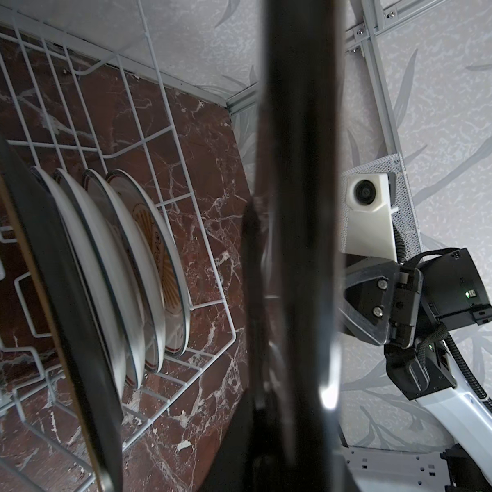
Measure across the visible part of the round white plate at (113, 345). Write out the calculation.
Real span ≈ 13.4 cm
Edges: (54, 181), (125, 376)
Apparent span = √((125 - 54)² + (376 - 181)²) = 208 px
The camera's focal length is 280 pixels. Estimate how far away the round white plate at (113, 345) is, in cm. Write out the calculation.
Depth = focal length · real span / apparent span = 280 · 13.4 / 208 = 18.0 cm
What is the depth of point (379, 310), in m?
0.219
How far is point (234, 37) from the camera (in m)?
0.539
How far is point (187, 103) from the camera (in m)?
0.585
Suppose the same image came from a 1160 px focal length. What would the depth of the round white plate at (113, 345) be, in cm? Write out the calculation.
Depth = focal length · real span / apparent span = 1160 · 13.4 / 208 = 74.7 cm
